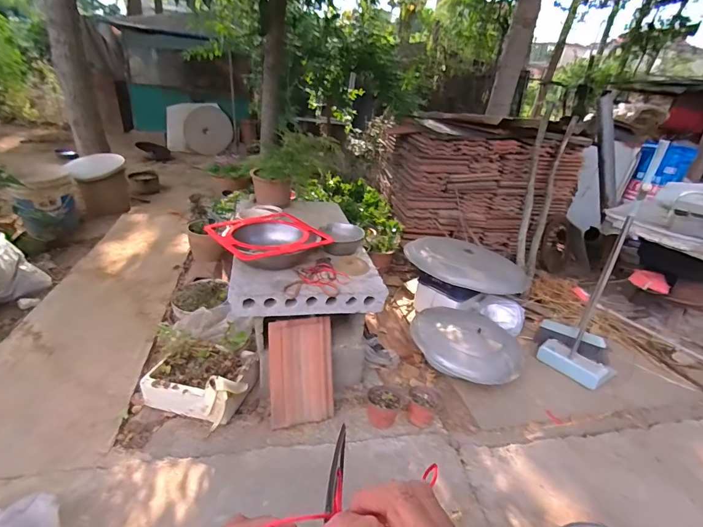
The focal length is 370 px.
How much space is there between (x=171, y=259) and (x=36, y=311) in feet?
2.13

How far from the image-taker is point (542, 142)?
2423 mm

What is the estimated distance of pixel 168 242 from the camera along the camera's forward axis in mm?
2257

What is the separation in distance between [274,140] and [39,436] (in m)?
1.46

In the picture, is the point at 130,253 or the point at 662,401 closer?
the point at 662,401

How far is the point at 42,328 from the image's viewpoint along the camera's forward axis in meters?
1.54

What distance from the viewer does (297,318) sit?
1195 mm

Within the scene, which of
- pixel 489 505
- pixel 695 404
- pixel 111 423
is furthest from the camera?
pixel 695 404

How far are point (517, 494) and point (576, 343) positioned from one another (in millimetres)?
773

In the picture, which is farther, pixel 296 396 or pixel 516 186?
pixel 516 186

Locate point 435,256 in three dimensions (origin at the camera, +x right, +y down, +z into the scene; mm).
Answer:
(398, -32, 1771)

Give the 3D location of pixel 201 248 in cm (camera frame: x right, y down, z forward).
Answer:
(-79.7, -7.9, 197.6)

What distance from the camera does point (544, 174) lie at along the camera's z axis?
2.48 m

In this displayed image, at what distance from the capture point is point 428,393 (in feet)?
4.33

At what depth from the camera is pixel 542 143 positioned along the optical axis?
2.42 metres

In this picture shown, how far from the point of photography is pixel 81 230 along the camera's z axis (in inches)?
87.99

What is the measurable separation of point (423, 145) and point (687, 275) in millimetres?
1608

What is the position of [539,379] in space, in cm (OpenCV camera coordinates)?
(87.7, 53.8, 173.7)

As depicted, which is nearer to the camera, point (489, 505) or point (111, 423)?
point (489, 505)

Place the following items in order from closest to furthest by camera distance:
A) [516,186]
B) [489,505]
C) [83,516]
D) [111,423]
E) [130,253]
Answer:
1. [83,516]
2. [489,505]
3. [111,423]
4. [130,253]
5. [516,186]

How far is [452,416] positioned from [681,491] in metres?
0.69

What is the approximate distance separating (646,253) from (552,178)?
0.67m

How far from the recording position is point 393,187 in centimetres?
273.7
